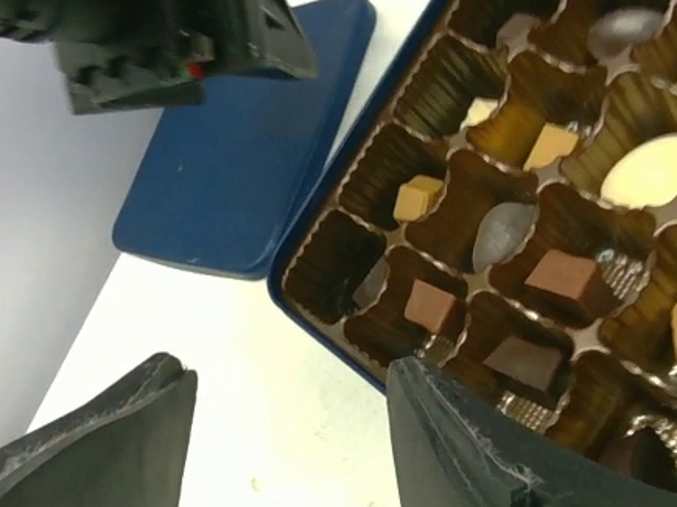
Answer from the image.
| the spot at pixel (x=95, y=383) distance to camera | 17 inches |
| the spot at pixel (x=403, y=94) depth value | 11 inches |
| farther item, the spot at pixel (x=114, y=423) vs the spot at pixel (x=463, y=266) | The spot at pixel (x=463, y=266) |
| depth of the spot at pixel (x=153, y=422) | 4 inches |
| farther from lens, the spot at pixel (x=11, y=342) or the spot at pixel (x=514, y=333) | The spot at pixel (x=11, y=342) |
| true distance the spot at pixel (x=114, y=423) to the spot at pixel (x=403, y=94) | 9 inches |
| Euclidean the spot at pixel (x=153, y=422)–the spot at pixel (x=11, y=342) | 18 inches |
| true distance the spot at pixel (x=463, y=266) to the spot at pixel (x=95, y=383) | 11 inches |
